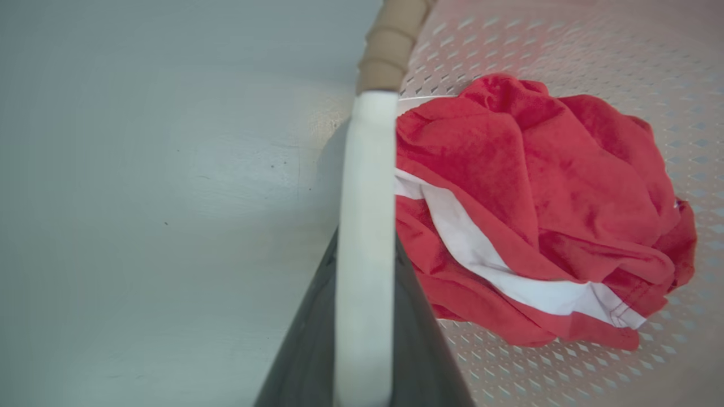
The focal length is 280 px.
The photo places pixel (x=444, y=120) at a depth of 15.5 centimetres.
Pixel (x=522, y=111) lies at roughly 16.1 centimetres from the camera.
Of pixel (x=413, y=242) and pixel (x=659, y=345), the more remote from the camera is pixel (x=659, y=345).
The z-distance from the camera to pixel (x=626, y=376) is 17.7 centimetres.
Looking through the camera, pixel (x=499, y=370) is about 19.2 centimetres away.
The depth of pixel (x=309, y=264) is 20.5 centimetres.
